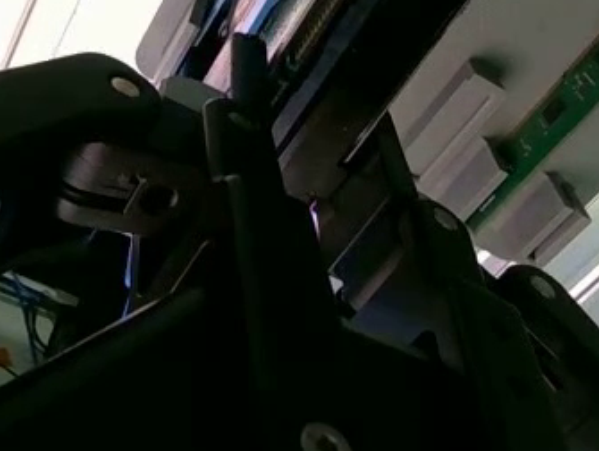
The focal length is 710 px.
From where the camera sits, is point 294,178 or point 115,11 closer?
point 294,178

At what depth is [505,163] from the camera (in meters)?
0.299

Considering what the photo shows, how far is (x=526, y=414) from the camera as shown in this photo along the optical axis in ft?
0.281

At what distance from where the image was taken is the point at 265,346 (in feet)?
0.246

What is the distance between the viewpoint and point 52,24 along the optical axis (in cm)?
28.1

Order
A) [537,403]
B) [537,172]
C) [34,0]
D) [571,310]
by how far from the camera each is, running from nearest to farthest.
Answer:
1. [537,403]
2. [571,310]
3. [34,0]
4. [537,172]

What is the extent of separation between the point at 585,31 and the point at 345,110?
0.608 feet

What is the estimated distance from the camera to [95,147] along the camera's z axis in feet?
0.335

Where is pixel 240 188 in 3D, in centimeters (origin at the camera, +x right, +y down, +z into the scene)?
(-0.8, -0.5, 9.6)

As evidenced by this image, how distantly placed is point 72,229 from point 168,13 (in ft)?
0.622

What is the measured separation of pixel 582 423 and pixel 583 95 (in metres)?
0.196

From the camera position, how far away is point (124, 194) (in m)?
0.111

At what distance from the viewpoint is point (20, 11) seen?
0.277m

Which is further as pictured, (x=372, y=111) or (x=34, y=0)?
(x=34, y=0)

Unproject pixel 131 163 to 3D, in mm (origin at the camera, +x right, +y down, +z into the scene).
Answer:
(-26, -10, 108)

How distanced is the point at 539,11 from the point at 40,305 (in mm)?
1174

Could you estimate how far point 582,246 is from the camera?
357mm

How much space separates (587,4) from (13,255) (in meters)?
0.249

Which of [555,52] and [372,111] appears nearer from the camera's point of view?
[372,111]

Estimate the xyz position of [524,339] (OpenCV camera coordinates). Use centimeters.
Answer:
(3.0, 1.5, 9.9)

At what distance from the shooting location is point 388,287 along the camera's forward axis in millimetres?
121

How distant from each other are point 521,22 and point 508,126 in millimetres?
47

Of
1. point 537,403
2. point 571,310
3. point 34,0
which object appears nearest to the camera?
point 537,403
